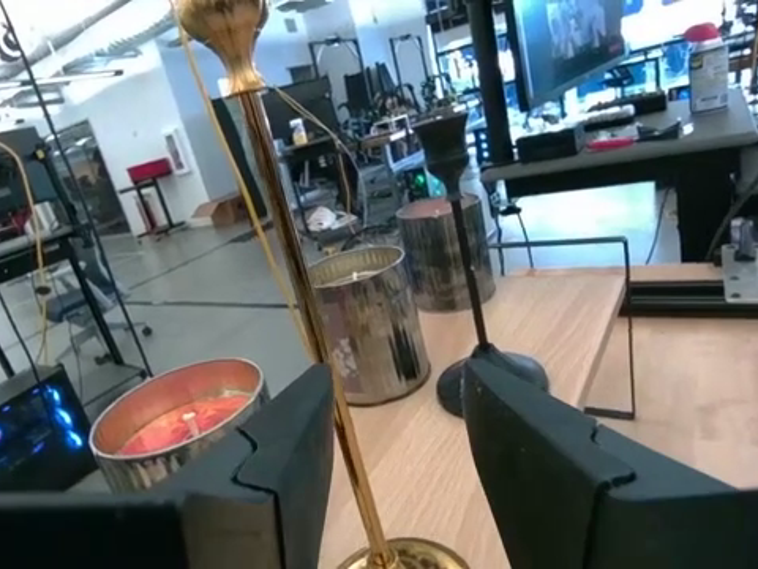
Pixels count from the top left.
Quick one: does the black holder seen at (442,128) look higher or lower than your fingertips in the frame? higher
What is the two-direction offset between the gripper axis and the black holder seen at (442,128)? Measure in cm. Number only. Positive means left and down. [-4.0, -4.3]
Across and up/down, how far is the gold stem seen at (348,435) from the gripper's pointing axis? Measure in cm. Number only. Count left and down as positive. [1.0, 4.7]
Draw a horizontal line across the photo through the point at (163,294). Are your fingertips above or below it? below
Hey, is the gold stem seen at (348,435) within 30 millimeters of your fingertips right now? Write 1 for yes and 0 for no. 0
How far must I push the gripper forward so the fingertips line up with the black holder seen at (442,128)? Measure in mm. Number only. 185
